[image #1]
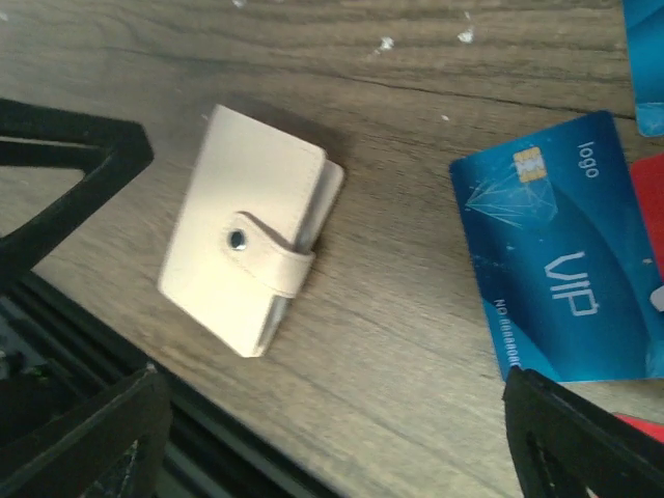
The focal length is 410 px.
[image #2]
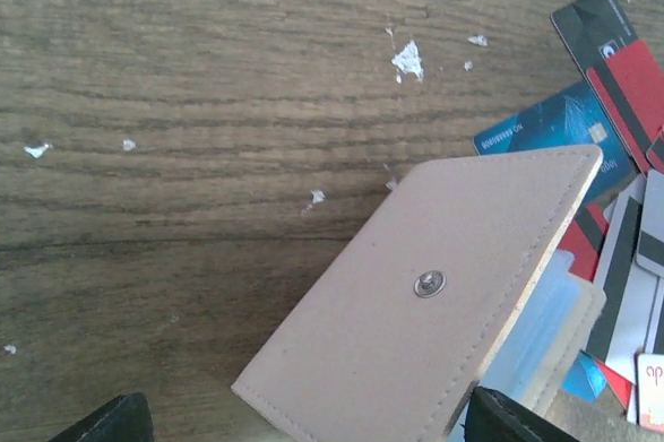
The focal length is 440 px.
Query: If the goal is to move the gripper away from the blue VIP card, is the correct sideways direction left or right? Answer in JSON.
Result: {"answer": "left"}
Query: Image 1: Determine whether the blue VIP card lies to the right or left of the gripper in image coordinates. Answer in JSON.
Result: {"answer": "right"}
